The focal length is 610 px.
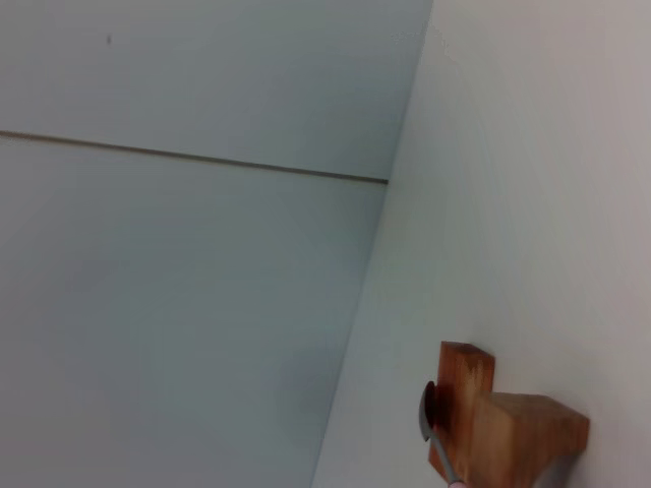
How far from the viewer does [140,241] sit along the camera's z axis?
496 millimetres

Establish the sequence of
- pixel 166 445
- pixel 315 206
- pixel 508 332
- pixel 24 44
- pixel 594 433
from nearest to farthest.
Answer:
pixel 594 433, pixel 508 332, pixel 24 44, pixel 315 206, pixel 166 445

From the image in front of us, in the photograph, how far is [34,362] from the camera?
52.8 cm

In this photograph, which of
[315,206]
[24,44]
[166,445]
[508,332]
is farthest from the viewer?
[166,445]

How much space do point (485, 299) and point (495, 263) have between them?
0.019 metres

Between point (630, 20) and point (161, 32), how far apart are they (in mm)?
321

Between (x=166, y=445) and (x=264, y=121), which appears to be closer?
(x=264, y=121)

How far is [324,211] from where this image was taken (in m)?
0.513

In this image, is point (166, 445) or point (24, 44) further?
point (166, 445)

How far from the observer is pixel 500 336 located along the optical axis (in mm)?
289

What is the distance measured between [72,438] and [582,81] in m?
0.532

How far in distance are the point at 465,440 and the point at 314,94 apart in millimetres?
291

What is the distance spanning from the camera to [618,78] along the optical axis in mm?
224

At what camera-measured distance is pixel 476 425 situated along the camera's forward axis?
0.234 meters

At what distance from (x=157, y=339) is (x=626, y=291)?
0.419 metres

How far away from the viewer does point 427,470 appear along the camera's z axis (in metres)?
0.358

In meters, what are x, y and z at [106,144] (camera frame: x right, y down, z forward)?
(-0.168, -0.075, 0.461)

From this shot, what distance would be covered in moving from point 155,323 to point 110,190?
123 mm

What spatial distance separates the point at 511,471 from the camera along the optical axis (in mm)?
210

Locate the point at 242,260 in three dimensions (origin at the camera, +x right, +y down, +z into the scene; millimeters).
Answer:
(-76, 13, 518)

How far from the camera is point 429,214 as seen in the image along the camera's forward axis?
0.405m

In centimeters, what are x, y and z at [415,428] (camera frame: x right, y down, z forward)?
(5.2, 11.4, 38.5)
